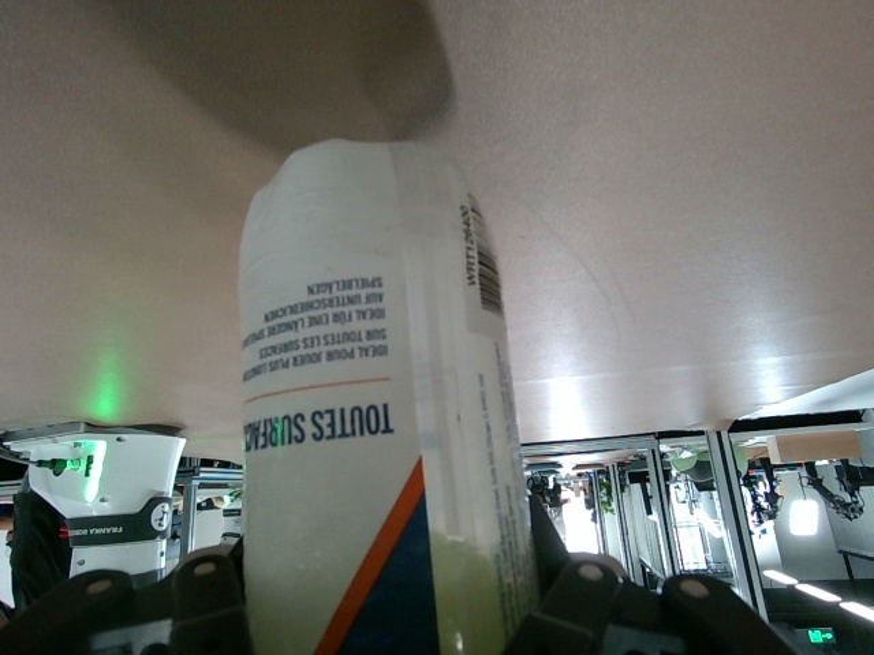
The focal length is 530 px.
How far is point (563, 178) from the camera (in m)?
0.205
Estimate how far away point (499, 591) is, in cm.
10.9
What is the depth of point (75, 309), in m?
0.304
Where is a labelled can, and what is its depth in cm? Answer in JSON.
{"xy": [389, 531], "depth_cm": 10.5}
